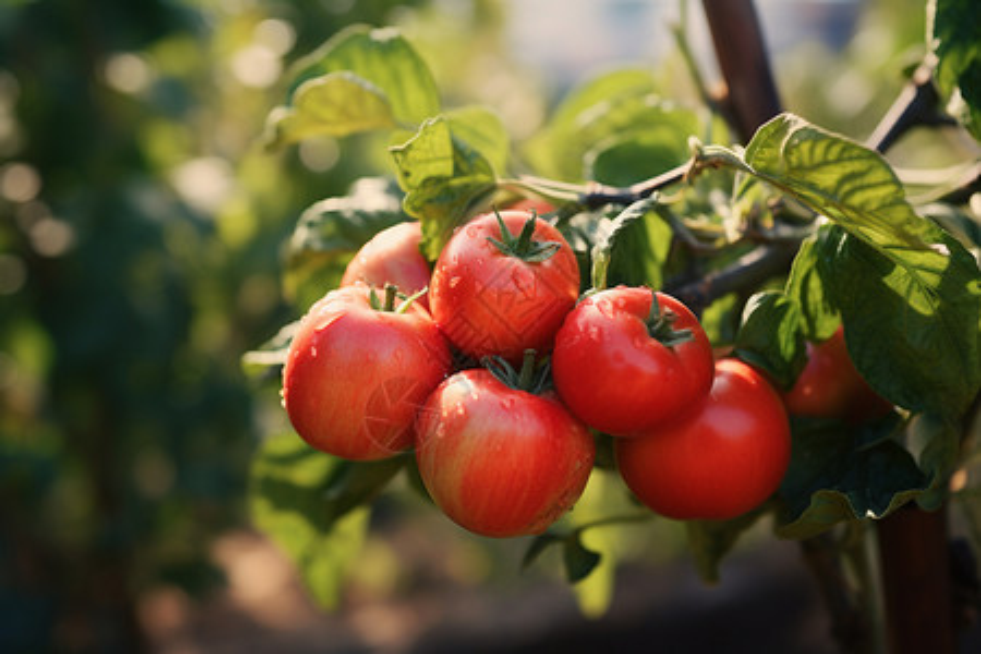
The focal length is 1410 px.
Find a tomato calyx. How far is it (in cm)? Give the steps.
Pixel: (524, 243)
Endpoints: (489, 236), (556, 251)
Size in pixels = sqrt((556 - 489)^2 + (251 - 236)^2) = 69 px
Actual size ≈ 2.7 cm
Distance from the camera = focal length * actual size / size in pixels = 1410 * 2.7 / 69 = 55.2 cm
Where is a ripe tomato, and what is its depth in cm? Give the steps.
Pixel: (500, 454)
Endpoints: (419, 413), (578, 495)
Size in pixels = sqrt((578 - 419)^2 + (495 - 413)^2) = 179 px
Actual size ≈ 6.8 cm
Distance from the camera = focal length * actual size / size in pixels = 1410 * 6.8 / 179 = 53.6 cm
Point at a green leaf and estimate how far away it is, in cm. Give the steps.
Pixel: (838, 184)
Endpoints: (757, 131), (934, 243)
Size in pixels = sqrt((934 - 757)^2 + (243 - 131)^2) = 209 px
Actual size ≈ 7.7 cm
Distance from the camera = focal length * actual size / size in pixels = 1410 * 7.7 / 209 = 51.9 cm
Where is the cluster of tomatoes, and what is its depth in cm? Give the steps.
Pixel: (528, 380)
Endpoints: (301, 328), (790, 445)
Size in pixels = sqrt((790 - 301)^2 + (445 - 328)^2) = 503 px
Actual size ≈ 19.6 cm
Distance from the camera = focal length * actual size / size in pixels = 1410 * 19.6 / 503 = 54.9 cm
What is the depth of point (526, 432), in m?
0.53
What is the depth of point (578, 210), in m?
0.61
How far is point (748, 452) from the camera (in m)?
0.57
